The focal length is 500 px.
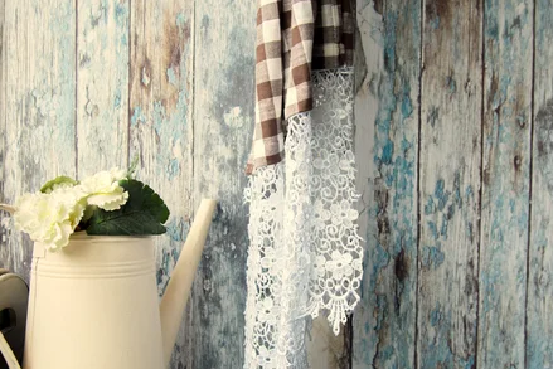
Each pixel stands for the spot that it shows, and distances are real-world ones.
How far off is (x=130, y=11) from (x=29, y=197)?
0.48 m

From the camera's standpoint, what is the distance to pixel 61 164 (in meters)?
1.06

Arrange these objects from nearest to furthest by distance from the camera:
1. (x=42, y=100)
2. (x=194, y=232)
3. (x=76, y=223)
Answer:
(x=76, y=223), (x=194, y=232), (x=42, y=100)

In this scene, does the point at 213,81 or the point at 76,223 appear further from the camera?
the point at 213,81

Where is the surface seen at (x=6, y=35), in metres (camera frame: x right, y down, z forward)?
(-0.55, -0.30, 1.07)

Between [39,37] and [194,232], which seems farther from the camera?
[39,37]

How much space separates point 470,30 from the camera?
1054 mm

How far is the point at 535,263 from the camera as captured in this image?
1.03 meters

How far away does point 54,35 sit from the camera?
1.07 meters

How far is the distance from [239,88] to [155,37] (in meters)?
0.20

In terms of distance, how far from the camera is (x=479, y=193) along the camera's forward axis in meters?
1.04

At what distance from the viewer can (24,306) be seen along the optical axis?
37.2 inches

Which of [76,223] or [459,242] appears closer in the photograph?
[76,223]

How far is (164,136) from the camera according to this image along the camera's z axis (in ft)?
3.46

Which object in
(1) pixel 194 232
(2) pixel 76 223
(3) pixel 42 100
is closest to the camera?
(2) pixel 76 223

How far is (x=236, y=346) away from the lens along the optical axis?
1037mm

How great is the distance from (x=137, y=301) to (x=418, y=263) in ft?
1.90

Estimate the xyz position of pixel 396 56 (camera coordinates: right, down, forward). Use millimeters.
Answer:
(250, -267, 1058)

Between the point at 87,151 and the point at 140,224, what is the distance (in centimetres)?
36

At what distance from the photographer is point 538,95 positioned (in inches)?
40.9

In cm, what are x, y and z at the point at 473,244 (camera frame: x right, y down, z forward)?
(41, 13, 104)

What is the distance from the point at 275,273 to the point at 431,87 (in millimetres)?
526

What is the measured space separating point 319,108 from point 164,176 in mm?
371
